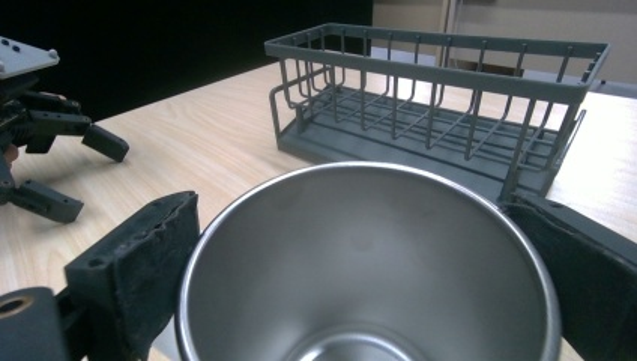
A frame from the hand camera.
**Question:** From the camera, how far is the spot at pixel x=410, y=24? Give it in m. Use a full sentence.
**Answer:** The estimated depth of the spot at pixel x=410, y=24 from the camera is 1.685 m.

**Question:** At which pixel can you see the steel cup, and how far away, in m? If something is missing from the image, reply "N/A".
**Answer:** x=368, y=263, 0.104 m

